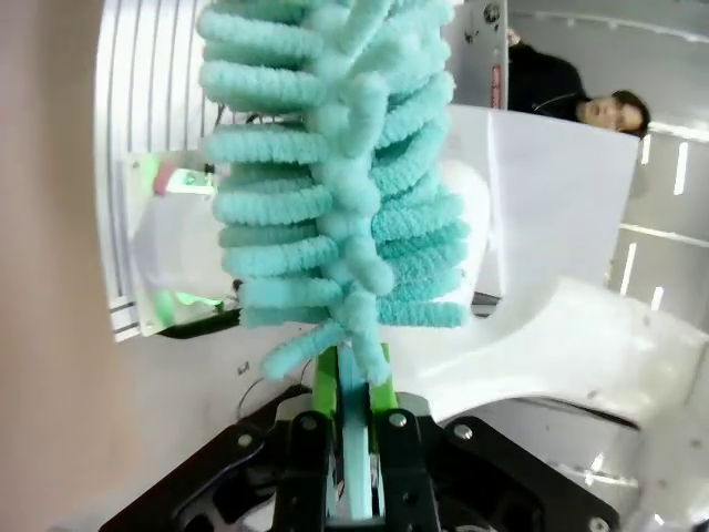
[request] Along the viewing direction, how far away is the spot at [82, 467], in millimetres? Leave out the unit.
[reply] 282
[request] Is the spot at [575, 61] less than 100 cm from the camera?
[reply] no
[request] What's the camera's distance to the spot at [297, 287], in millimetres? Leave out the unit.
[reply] 105
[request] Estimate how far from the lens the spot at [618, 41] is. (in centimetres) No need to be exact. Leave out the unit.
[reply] 169
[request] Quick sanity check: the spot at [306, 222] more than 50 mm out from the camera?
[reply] yes
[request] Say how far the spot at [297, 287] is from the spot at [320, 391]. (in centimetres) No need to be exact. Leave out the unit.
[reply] 4
